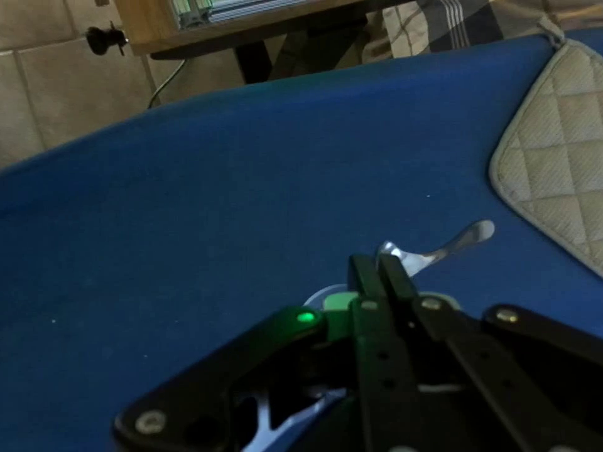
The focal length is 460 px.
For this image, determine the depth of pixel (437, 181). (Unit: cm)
45.9 cm
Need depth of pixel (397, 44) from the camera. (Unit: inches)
41.8 in
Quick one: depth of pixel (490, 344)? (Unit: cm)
10.2 cm
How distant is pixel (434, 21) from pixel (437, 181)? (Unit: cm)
61.6 cm
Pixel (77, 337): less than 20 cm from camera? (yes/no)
no
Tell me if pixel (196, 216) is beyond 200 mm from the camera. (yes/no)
yes
